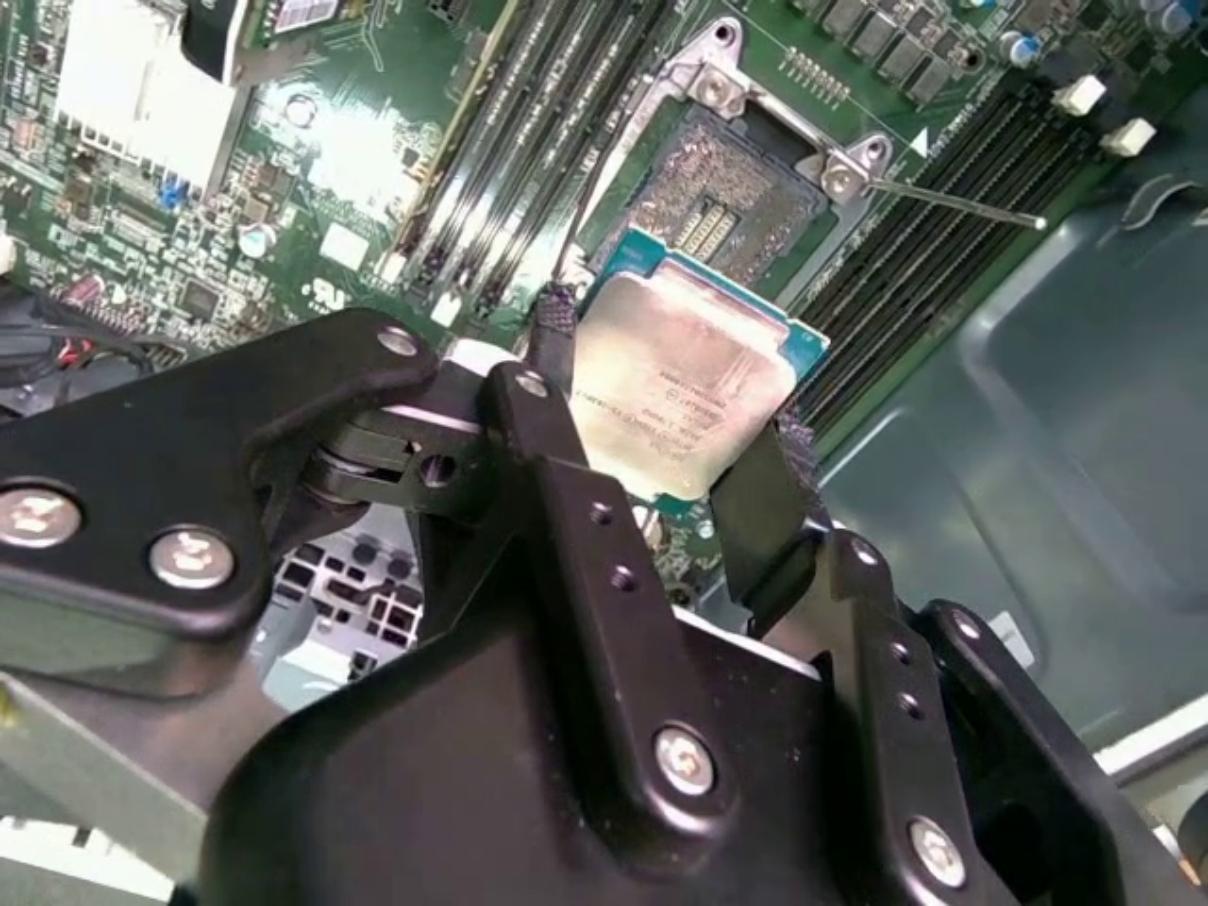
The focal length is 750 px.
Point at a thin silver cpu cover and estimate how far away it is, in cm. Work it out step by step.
Pixel: (686, 359)
Edge pixels: (581, 327), (756, 432)
Span in the image = sqrt((756 - 581)^2 + (432 - 327)^2) = 204 px
True span ≈ 4.1 cm
Depth = focal length * true span / span in the image = 750 * 4.1 / 204 = 15.1 cm
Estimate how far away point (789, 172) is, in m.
0.222
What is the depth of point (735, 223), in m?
0.231
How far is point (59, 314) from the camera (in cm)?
25.4
